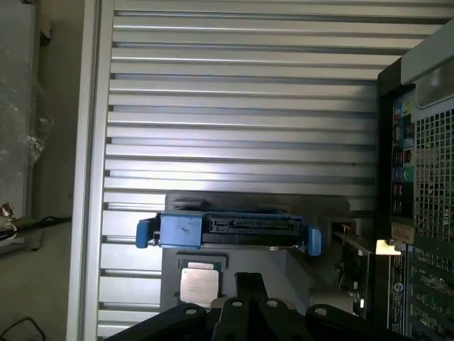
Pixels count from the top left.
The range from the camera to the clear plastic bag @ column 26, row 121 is 105.2 cm.
